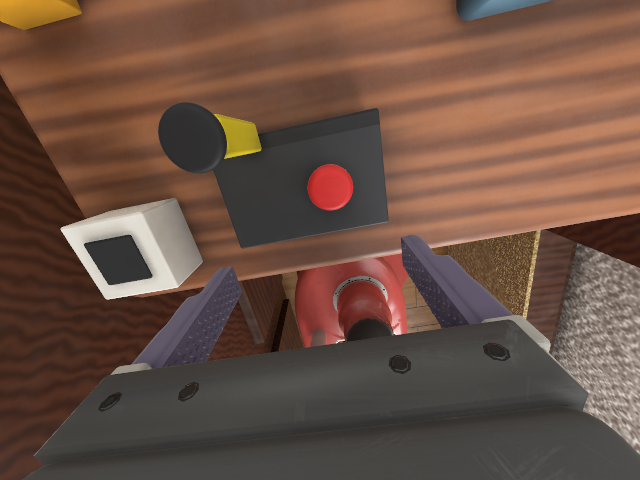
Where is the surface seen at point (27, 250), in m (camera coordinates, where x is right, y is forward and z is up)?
(-0.304, 0.251, -0.011)

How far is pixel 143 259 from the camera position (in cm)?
19.7

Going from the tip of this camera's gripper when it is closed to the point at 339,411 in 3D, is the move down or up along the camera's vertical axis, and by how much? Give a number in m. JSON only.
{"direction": "down", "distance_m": 0.018}

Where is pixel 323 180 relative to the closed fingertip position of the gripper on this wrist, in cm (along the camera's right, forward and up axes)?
(0.4, -0.9, 5.1)

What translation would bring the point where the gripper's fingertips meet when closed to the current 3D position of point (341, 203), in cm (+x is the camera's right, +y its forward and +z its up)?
(1.5, -0.3, 3.8)

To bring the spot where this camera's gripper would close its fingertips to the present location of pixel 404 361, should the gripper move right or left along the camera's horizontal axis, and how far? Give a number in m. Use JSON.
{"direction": "right", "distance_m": 0.021}

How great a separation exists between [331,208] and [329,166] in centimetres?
2.5

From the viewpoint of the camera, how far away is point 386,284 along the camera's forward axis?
72.0cm

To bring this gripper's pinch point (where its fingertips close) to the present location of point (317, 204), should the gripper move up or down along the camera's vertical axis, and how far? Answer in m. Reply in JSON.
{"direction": "up", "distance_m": 0.038}

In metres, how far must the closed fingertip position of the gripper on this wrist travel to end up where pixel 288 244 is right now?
0.101

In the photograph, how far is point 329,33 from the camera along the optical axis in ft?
0.593

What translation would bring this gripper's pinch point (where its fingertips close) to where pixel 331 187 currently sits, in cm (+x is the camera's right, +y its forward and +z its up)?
(0.9, -0.7, 4.7)

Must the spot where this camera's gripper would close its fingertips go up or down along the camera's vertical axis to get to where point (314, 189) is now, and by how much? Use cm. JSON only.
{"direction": "up", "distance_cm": 4.6}

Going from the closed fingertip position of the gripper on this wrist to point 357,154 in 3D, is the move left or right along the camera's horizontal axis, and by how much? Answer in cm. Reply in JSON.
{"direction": "right", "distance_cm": 2.8}

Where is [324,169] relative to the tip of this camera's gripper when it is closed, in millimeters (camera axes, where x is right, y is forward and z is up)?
(4, -11, 57)

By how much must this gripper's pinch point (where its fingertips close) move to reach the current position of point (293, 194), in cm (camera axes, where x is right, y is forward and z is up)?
(-1.8, 2.6, 4.9)

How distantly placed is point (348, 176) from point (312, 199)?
0.026 meters

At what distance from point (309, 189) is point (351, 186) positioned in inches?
1.00

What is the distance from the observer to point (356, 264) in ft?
2.290

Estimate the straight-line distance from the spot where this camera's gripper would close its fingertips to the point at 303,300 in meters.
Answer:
0.622
